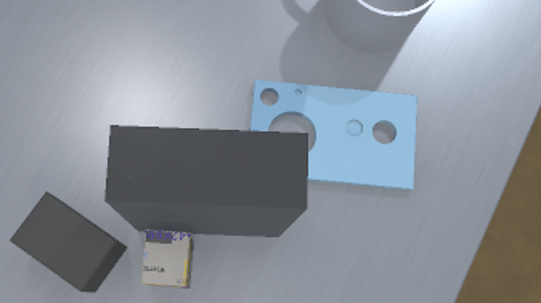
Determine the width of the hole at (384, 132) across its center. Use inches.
0.9 inches
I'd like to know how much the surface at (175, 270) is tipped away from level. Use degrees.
0°
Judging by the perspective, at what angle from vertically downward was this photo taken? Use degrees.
14°
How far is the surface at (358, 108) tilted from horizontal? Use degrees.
0°
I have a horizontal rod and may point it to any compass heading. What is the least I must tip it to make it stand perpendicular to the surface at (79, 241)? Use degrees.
90°
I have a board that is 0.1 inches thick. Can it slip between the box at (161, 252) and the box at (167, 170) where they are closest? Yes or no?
yes
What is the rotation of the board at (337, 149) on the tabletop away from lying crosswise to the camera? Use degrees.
5°
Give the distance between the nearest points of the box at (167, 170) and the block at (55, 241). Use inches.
0.6 inches
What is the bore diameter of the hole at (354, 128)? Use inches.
0.6 inches
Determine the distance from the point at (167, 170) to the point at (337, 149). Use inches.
9.1 inches
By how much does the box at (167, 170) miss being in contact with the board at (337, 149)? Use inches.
0.2 inches
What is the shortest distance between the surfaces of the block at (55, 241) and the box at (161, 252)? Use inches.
0.9 inches
